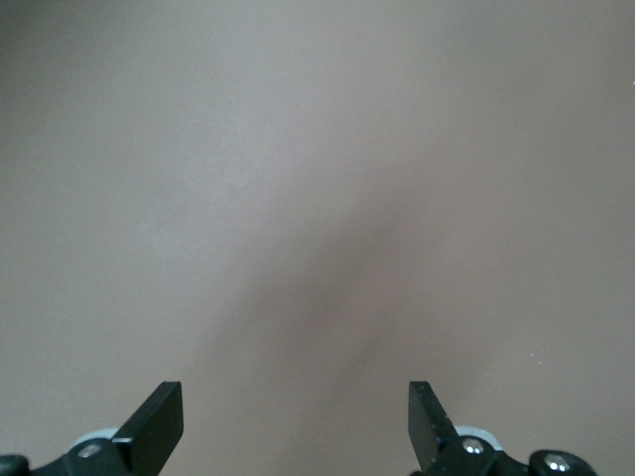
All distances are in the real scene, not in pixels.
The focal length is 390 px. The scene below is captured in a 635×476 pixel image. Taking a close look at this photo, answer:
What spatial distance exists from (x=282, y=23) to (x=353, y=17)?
74 mm

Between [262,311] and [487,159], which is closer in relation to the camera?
[262,311]

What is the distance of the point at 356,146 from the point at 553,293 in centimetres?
29.3

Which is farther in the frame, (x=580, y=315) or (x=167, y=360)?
(x=580, y=315)

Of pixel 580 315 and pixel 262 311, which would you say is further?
pixel 580 315

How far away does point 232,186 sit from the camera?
38.6cm

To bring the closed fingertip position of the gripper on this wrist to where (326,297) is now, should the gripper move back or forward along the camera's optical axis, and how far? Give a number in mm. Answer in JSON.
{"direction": "forward", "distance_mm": 246}

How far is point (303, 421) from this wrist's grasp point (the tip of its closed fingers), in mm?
286

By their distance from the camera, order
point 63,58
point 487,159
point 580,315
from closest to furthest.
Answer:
point 63,58
point 487,159
point 580,315

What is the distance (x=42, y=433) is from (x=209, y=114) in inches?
13.95

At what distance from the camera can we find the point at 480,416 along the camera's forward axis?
0.452m

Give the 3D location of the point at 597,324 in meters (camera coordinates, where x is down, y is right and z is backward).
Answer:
(0.102, 0.341, -0.469)

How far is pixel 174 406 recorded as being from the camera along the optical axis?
144 mm

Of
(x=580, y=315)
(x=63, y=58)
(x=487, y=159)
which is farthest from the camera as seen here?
(x=580, y=315)

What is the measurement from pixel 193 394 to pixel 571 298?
0.448m

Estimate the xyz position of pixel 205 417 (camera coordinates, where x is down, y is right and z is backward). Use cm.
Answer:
(18.4, -12.0, -39.9)

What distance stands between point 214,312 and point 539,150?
1.323ft

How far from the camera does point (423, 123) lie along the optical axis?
0.413 m

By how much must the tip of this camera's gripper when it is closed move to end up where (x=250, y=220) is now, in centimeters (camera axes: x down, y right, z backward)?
(-8.4, -6.1, -22.7)

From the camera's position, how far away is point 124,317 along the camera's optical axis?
379 millimetres

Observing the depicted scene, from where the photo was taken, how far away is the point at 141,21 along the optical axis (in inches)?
14.21

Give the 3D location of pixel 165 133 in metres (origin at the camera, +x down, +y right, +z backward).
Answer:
(-0.106, -0.151, -0.372)

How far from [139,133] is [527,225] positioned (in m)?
0.429

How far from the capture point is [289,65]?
0.386 metres

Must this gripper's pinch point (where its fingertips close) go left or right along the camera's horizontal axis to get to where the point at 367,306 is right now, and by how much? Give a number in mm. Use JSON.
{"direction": "right", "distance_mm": 61}

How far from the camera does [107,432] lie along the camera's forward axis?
15.12 inches

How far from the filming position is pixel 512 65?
425mm
